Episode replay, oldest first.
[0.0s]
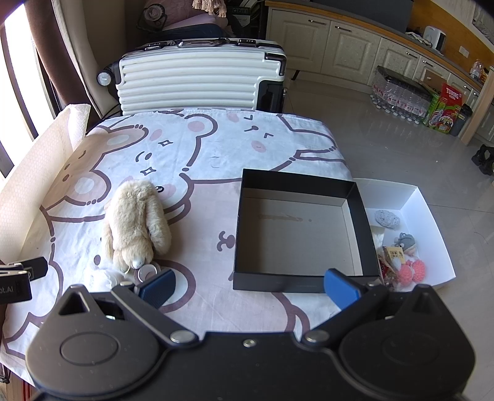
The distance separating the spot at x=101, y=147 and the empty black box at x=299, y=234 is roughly 0.544 m.
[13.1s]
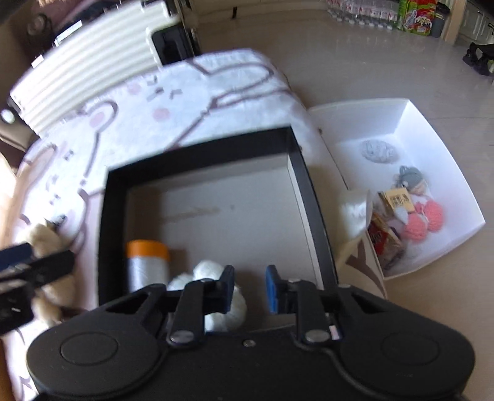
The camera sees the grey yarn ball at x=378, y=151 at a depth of 0.424 m.
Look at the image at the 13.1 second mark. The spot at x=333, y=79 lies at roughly 0.592 m from the camera.
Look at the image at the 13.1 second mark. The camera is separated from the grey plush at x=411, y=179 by 0.388 m.
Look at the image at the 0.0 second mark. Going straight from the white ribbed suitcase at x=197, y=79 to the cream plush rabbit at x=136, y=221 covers 0.441 m.
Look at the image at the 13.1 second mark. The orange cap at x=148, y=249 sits 0.211 m from the camera.
